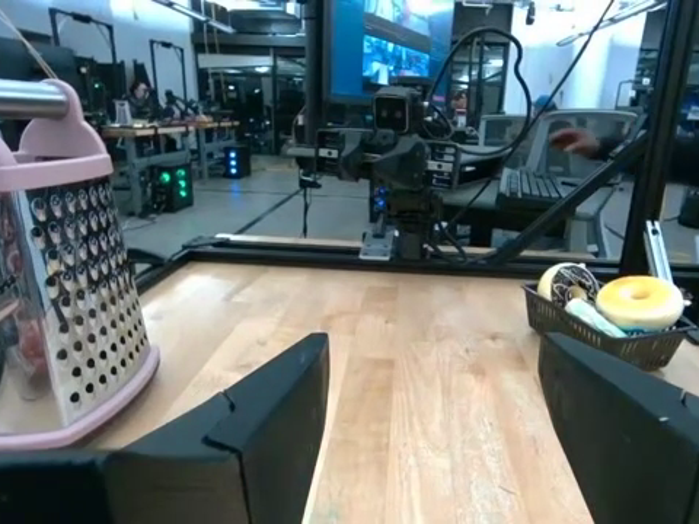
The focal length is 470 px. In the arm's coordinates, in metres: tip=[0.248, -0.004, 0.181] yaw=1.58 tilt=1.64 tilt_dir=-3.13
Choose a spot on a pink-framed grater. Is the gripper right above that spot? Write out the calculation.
Pink-framed grater: pixel (44, 357)
Going straight down, the gripper lands: below the image
Error right in the image: about -0.242 m
Error up in the image: about 0.186 m
Image right, in the arm's axes = (cos(yaw), sin(yaw)) = (cos(1.58), sin(1.58)) = (-0.009, 1.000)
Image up, in the arm's axes = (-sin(yaw), cos(yaw)) = (-1.000, -0.009)
Move = error right * image right + error up * image up = -0.242 * (-0.009, 1.000) + 0.186 * (-1.000, -0.009) = (-0.184, -0.244) m
New position = tip + move = (0.248, -0.004) + (-0.184, -0.244) = (0.064, -0.248) m
Length of the move = sqrt((-0.184)^2 + (-0.244)^2) = 0.306 m
Lined up (within 0.02 m)? 0.306 >= 0.02, so no
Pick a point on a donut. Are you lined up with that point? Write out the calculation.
Donut: pixel (640, 300)
Going straight down, the gripper lands: below the image
Error right in the image: about 0.249 m
Error up in the image: about 0.357 m
Image right, in the arm's axes = (cos(yaw), sin(yaw)) = (cos(1.58), sin(1.58)) = (-0.009, 1.000)
Image up, in the arm's axes = (-sin(yaw), cos(yaw)) = (-1.000, -0.009)
Move = error right * image right + error up * image up = 0.249 * (-0.009, 1.000) + 0.357 * (-1.000, -0.009) = (-0.359, 0.246) m
New position = tip + move = (0.248, -0.004) + (-0.359, 0.246) = (-0.111, 0.242) m
Length of the move = sqrt((-0.359)^2 + 0.246^2) = 0.435 m
Lined up (within 0.02 m)? 0.435 >= 0.02, so no
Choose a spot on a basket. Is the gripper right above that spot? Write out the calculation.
Basket: pixel (645, 350)
Going straight down, the gripper lands: below the image
Error right in the image: about 0.252 m
Error up in the image: about 0.335 m
Image right, in the arm's axes = (cos(yaw), sin(yaw)) = (cos(1.58), sin(1.58)) = (-0.009, 1.000)
Image up, in the arm's axes = (-sin(yaw), cos(yaw)) = (-1.000, -0.009)
Move = error right * image right + error up * image up = 0.252 * (-0.009, 1.000) + 0.335 * (-1.000, -0.009) = (-0.337, 0.249) m
New position = tip + move = (0.248, -0.004) + (-0.337, 0.249) = (-0.089, 0.245) m
Length of the move = sqrt((-0.337)^2 + 0.249^2) = 0.419 m
Lined up (within 0.02 m)? 0.419 >= 0.02, so no
